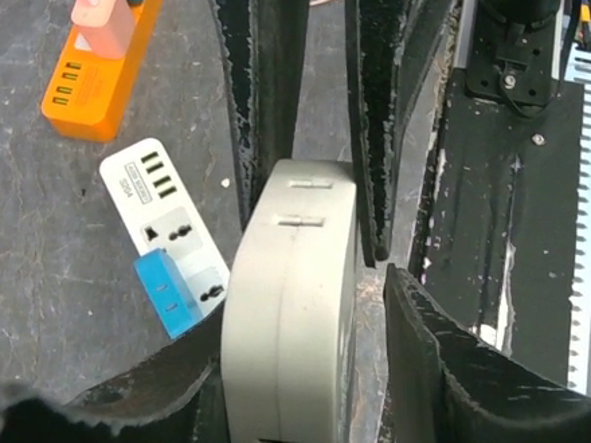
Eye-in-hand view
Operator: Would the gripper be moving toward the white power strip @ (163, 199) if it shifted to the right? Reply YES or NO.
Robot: NO
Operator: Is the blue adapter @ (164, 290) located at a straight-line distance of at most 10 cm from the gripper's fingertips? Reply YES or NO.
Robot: NO
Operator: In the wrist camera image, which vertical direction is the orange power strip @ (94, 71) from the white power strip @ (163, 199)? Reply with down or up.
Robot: up
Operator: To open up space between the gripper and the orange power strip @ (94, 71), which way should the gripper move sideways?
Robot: right
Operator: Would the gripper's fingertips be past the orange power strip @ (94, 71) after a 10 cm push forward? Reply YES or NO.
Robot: NO
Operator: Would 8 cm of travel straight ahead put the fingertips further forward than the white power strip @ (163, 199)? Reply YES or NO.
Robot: NO
